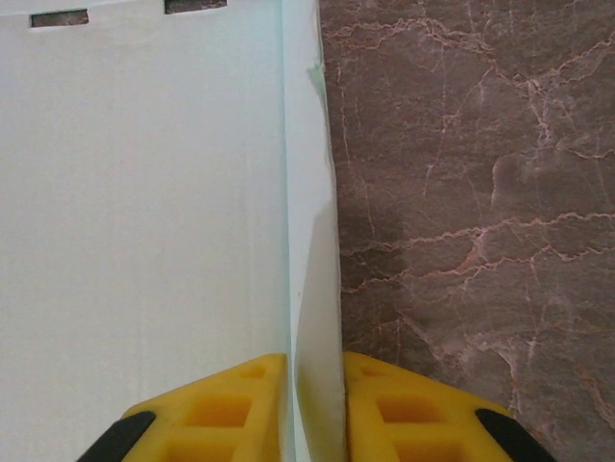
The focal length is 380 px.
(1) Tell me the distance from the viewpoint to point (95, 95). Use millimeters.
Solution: ~116 mm.
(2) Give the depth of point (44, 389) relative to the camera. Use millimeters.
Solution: ~113 mm.
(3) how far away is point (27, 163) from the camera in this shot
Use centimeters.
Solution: ~11.7 cm.
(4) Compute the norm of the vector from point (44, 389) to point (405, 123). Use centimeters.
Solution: ~13.3 cm.
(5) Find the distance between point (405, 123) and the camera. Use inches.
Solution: ~4.2 in.
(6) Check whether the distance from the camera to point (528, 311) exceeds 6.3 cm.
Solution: Yep.
